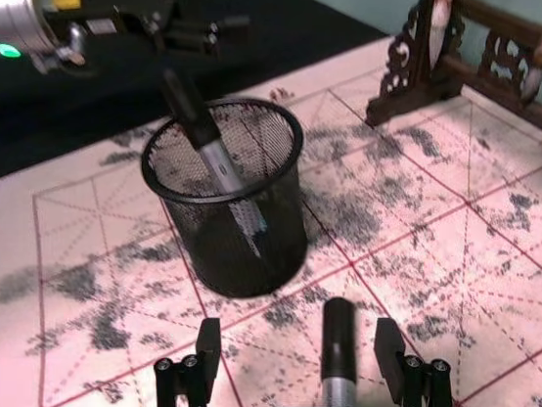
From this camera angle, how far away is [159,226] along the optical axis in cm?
31.9

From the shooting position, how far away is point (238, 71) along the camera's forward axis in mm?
478

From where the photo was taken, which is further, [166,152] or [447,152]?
[447,152]

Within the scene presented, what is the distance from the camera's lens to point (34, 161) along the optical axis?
15.53 inches

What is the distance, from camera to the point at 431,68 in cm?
33.2

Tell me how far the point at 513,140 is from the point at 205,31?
278 millimetres

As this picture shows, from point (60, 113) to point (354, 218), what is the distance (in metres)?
0.362

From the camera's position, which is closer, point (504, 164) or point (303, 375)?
point (303, 375)

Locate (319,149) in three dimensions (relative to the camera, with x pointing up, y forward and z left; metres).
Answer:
(0.051, 0.362, -0.046)

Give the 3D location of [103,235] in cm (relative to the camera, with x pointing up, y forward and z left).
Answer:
(-2.6, 32.0, 13.8)

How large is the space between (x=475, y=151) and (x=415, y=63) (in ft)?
0.309

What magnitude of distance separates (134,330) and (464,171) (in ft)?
0.931

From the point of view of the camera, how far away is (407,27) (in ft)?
1.014

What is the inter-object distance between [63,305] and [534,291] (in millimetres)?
321

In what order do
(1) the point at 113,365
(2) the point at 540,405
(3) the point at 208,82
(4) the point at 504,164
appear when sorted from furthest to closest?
(3) the point at 208,82 → (4) the point at 504,164 → (1) the point at 113,365 → (2) the point at 540,405

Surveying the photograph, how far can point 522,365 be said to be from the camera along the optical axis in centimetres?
20.8

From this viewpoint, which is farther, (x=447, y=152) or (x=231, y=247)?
(x=447, y=152)

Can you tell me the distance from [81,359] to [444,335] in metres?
0.230

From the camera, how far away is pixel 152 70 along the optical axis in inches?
19.44

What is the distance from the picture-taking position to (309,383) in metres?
0.220

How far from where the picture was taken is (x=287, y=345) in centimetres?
23.7

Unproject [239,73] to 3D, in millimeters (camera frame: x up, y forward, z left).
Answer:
(159, 474, 39)

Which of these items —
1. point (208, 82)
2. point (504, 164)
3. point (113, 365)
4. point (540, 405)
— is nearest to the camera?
point (540, 405)
